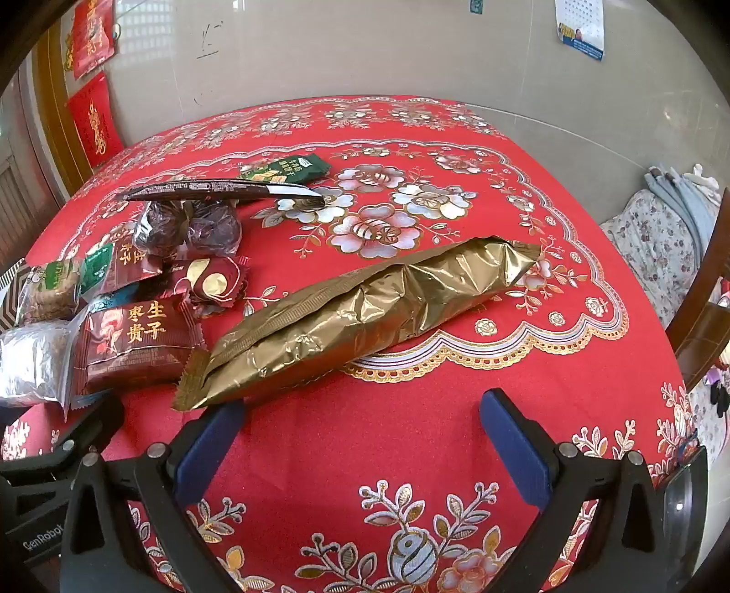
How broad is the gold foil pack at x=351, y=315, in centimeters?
3.5 cm
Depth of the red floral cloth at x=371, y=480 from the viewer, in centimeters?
9.5 cm
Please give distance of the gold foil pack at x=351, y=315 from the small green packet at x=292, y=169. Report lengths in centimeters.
17.5 cm
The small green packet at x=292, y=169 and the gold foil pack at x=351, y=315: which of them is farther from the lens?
the small green packet
